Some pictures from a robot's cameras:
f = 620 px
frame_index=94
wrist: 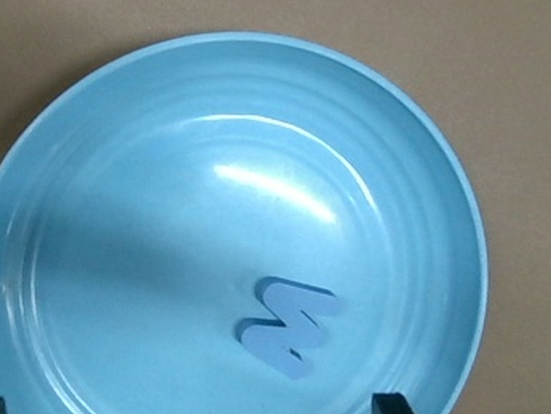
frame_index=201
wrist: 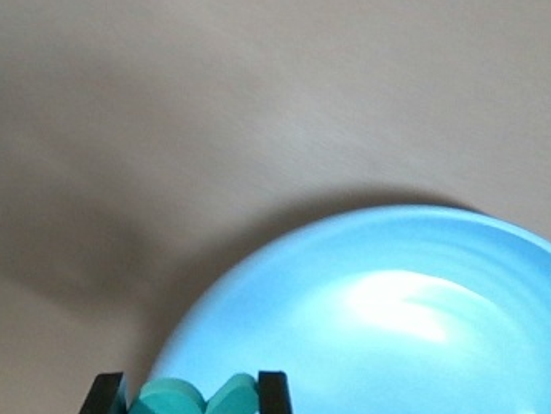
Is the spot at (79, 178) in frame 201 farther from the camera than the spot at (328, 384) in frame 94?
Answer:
no
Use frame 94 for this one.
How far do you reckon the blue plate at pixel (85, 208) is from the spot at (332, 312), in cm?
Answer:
10.7 cm
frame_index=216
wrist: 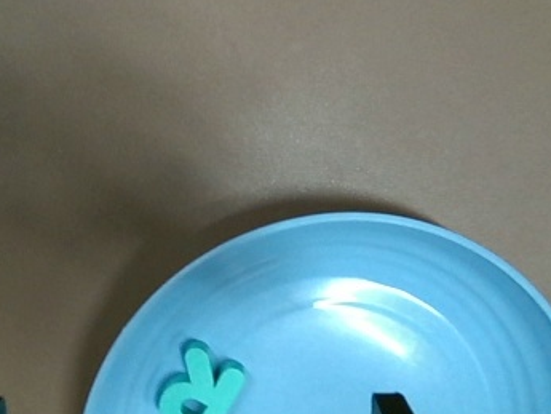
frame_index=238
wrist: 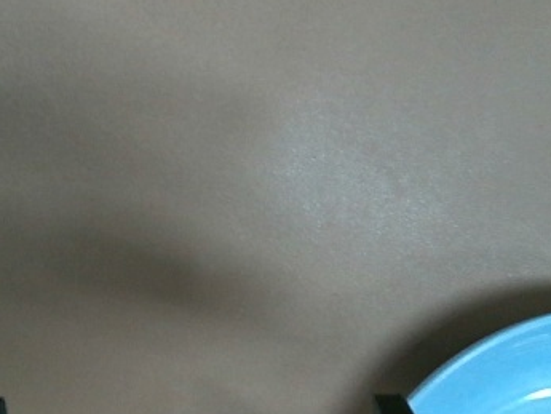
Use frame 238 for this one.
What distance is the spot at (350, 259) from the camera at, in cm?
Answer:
24.0 cm
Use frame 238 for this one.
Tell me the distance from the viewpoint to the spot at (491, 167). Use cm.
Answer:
24.3 cm
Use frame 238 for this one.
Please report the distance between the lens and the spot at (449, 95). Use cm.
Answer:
23.8 cm
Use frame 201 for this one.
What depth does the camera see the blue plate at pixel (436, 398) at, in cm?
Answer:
25.3 cm
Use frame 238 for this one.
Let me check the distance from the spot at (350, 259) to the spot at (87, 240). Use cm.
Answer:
10.0 cm
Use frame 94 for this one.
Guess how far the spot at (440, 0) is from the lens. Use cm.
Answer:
25.0 cm
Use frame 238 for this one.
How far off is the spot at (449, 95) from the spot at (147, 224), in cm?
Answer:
12.4 cm
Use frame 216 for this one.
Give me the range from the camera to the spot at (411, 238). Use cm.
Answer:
23.1 cm
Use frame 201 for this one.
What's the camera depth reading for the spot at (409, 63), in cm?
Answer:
23.6 cm
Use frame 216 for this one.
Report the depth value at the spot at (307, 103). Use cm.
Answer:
23.8 cm
